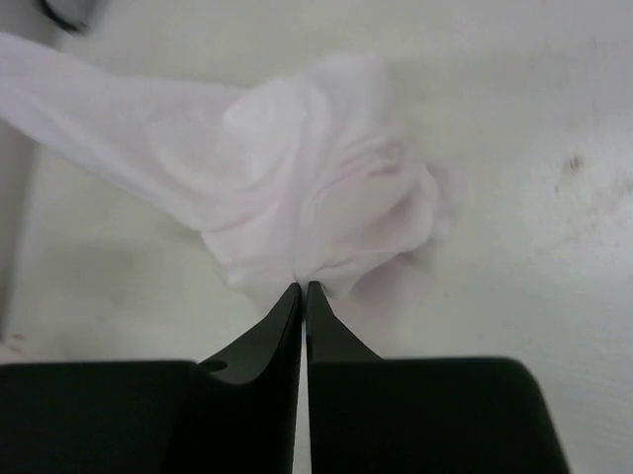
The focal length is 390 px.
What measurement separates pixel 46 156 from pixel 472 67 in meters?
0.545

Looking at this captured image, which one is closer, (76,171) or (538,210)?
(538,210)

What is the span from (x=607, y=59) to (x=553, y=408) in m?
0.207

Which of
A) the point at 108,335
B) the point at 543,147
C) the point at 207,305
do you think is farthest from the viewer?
the point at 108,335

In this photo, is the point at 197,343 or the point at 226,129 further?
the point at 197,343

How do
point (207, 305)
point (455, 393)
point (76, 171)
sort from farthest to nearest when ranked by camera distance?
1. point (76, 171)
2. point (207, 305)
3. point (455, 393)

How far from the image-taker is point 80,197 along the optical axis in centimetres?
47.7

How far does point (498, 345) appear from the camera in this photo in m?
0.240

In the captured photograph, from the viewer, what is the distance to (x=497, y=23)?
25.7cm

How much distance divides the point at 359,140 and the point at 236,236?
3.85 inches

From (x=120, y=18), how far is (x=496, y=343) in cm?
54.0

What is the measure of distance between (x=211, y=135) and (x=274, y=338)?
21.3 centimetres

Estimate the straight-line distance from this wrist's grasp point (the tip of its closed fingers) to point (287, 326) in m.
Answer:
0.048

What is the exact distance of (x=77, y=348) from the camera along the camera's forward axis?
45.1cm

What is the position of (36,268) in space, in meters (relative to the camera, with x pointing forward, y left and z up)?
(0.513, 0.376, -0.037)

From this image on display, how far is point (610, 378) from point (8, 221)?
718mm

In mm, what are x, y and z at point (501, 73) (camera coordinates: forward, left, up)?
(253, -121, 110)

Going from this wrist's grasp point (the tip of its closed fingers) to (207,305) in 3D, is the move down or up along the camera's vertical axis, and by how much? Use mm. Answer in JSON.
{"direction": "down", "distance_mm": 41}

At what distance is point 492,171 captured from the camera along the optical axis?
0.824 ft

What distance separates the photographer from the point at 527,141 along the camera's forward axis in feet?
0.796

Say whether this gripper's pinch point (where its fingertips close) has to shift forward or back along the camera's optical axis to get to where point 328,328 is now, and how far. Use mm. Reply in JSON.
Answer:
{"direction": "back", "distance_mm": 51}

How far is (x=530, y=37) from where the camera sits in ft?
0.808

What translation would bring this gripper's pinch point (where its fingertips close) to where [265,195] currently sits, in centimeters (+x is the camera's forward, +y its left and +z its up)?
(10.1, 2.9, 4.8)

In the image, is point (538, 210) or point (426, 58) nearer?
point (538, 210)

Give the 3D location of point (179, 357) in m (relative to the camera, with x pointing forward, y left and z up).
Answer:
(0.371, 0.133, -0.113)

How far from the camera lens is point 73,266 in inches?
18.51

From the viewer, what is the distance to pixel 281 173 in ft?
0.812
